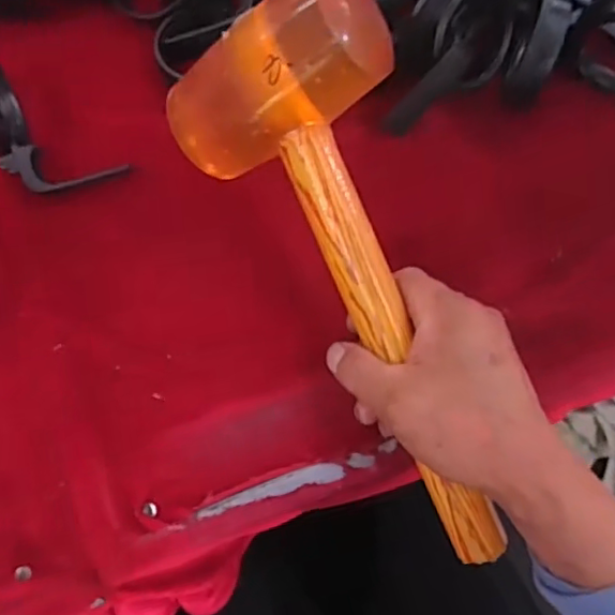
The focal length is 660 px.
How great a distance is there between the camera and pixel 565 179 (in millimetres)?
474

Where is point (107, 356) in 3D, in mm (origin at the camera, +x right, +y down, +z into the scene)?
(-126, 31, 408)

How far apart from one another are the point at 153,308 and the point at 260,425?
0.103m

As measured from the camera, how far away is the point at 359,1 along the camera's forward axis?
0.362 meters

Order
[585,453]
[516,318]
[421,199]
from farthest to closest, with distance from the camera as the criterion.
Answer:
1. [585,453]
2. [421,199]
3. [516,318]

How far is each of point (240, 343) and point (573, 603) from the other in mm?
227

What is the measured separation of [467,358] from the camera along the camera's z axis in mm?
340

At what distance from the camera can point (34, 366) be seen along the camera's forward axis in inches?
15.84

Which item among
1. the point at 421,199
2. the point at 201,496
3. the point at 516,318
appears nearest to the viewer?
the point at 201,496

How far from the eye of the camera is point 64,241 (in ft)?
1.436

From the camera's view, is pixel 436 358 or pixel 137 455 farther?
pixel 137 455

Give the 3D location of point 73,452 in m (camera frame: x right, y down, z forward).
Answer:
(-0.141, 0.088, 0.385)

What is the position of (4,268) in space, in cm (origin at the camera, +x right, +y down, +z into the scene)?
(-20.2, -2.6, 43.0)

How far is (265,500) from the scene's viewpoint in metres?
0.382

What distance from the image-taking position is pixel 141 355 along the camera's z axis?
1.348 feet

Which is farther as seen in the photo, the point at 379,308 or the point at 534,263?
the point at 534,263

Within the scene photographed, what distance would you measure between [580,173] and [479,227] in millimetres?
77

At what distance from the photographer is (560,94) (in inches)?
19.66

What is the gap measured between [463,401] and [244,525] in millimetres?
148

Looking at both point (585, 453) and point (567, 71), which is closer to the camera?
point (567, 71)

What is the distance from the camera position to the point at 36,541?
0.364 meters

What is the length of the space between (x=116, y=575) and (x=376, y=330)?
204mm

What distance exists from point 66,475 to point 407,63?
13.77 inches
